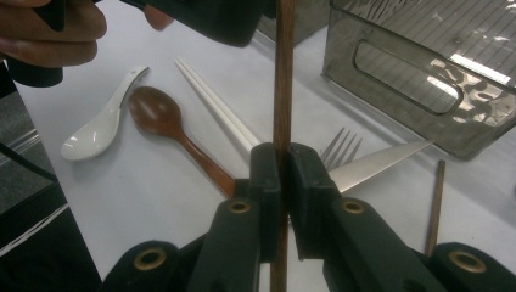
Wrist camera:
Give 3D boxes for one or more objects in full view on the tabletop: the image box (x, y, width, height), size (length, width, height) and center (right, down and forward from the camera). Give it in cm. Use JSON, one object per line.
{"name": "brown wooden spoon", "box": [129, 86, 106, 111], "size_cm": [13.5, 3.7, 2.2], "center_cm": [-6.6, -1.0, 23.7]}

